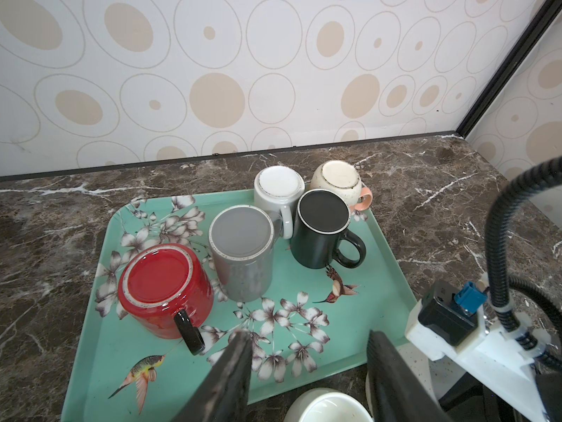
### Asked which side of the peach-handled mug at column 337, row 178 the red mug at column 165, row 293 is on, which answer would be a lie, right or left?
right

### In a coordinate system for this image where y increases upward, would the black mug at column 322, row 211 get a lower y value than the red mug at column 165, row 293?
no

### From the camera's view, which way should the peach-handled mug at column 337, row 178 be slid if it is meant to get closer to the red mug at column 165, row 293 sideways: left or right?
left

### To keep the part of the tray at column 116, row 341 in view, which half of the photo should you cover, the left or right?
right

